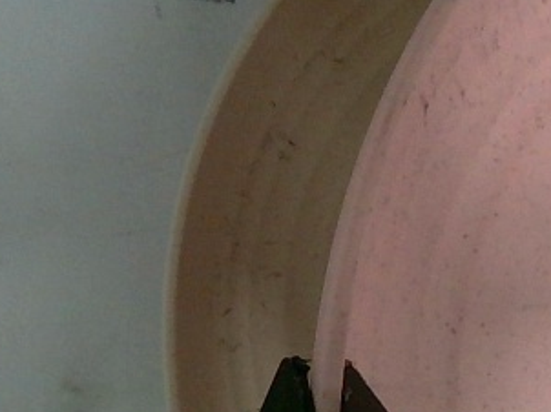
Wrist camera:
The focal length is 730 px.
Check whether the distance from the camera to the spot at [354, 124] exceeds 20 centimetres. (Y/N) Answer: N
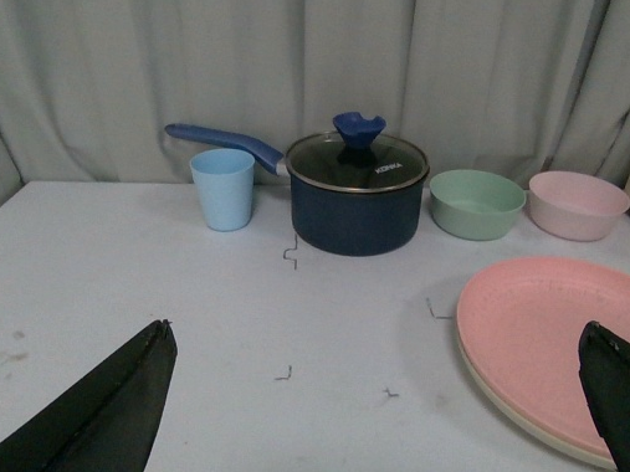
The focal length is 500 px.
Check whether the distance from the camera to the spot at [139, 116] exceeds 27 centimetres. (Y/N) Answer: Y
